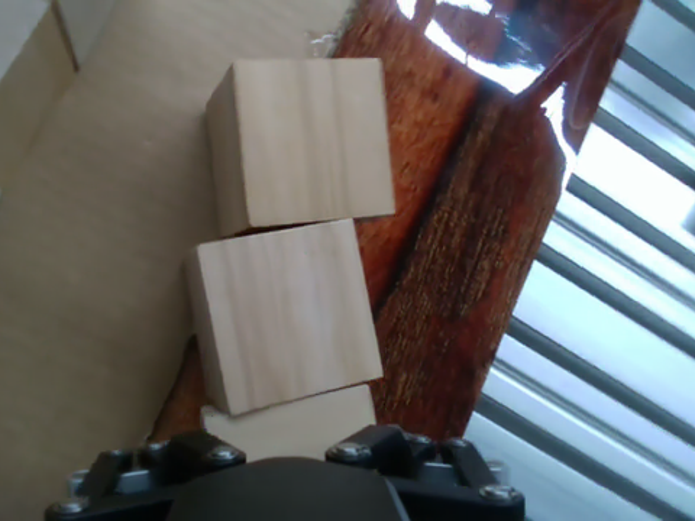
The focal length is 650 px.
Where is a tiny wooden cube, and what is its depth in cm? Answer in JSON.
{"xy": [294, 109], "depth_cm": 23.9}
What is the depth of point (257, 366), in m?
0.228
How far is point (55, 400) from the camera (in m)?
0.268
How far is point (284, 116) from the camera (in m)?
0.238
